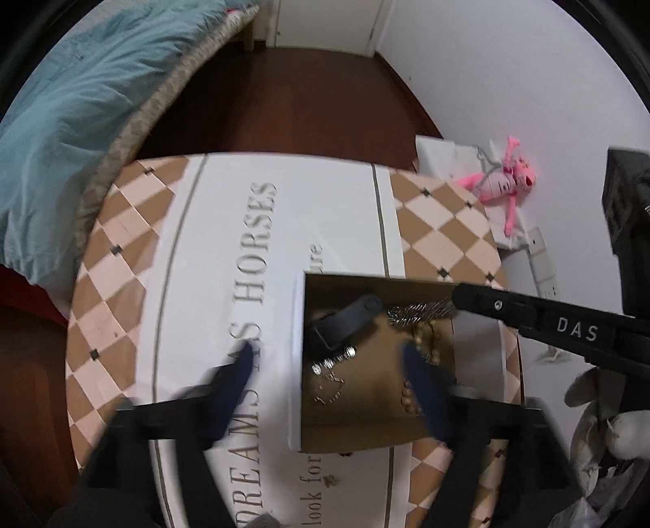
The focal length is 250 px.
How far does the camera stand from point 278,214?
26.0 cm

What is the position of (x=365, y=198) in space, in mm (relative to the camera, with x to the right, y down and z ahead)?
(48, -94, 290)

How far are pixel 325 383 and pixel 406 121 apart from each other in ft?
4.73

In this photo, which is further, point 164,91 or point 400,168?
point 400,168

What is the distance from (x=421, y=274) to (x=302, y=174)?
18.5 centimetres

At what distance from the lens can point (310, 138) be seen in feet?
3.14

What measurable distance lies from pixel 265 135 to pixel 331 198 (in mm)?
858

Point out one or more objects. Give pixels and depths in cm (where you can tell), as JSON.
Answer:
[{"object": "sparkly rhinestone chain", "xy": [330, 362]}, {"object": "open cardboard box", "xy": [365, 431], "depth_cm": 16.9}, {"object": "thin chain", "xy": [326, 392]}, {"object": "silver chain", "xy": [418, 313]}, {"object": "wooden bead bracelet", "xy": [406, 400]}]

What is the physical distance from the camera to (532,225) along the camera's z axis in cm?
60.1

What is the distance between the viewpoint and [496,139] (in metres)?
0.69

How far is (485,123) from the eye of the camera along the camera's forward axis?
717mm

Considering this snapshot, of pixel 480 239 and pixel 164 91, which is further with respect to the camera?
pixel 164 91

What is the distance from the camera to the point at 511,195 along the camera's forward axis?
62.9cm

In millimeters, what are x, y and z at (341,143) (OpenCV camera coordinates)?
(69, -575, 977)

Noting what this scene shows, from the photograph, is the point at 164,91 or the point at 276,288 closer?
the point at 276,288

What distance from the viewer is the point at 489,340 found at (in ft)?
0.62

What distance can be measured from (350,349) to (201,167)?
27.8 centimetres

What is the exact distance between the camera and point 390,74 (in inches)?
54.43
